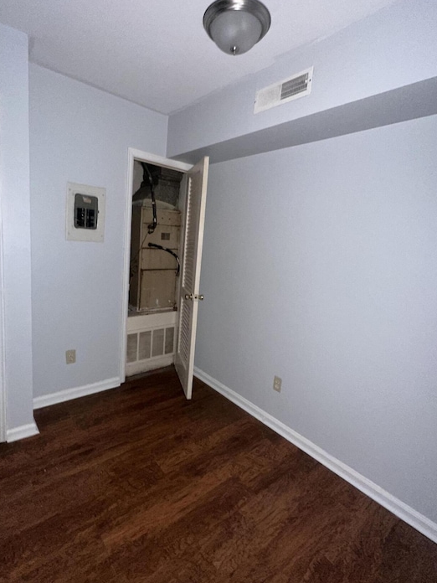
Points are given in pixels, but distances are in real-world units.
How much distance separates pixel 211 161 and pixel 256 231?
0.85 meters

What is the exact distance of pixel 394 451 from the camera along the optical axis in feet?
5.67

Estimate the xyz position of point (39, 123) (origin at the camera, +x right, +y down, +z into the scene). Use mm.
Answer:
(-1220, -1147, 1893)

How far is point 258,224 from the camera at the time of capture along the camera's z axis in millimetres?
2365

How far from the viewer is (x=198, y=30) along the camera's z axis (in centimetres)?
142

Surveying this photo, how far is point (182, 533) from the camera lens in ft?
4.81

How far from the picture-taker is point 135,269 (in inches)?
118

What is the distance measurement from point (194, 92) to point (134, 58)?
516 mm

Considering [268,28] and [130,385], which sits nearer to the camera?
[268,28]

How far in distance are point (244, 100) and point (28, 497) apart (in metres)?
2.63

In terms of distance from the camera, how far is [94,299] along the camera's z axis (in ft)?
7.88

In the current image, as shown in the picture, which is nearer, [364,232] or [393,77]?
[393,77]

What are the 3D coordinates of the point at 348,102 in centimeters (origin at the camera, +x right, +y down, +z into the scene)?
(62, -90, 141)

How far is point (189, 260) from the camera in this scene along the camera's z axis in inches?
105

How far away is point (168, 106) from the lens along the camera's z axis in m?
2.34

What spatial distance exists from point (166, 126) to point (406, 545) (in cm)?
323

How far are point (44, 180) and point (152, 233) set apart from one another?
1.10m

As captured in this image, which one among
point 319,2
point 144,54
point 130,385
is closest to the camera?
point 319,2

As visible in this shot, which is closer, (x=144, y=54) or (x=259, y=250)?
(x=144, y=54)

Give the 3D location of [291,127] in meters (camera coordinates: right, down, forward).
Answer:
(0.43, -0.98, 1.75)

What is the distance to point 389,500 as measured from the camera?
5.75 ft

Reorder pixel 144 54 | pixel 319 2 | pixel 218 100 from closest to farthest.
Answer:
pixel 319 2 → pixel 144 54 → pixel 218 100

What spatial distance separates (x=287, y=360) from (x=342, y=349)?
0.44 meters
